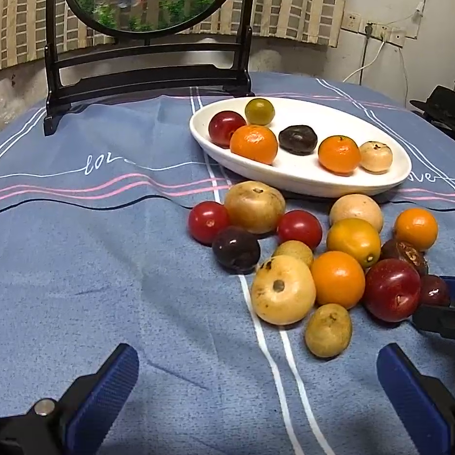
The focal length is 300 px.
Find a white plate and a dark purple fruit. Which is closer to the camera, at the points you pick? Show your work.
White plate: at (287, 174), depth ≈ 22.6 cm
Dark purple fruit: at (236, 249), depth ≈ 18.4 cm
Compare the depths: 18.4 < 22.6
Closer: dark purple fruit
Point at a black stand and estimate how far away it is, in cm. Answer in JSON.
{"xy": [233, 80], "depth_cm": 47.5}
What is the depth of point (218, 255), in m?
0.184
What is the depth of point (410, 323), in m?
0.179
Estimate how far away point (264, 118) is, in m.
0.360
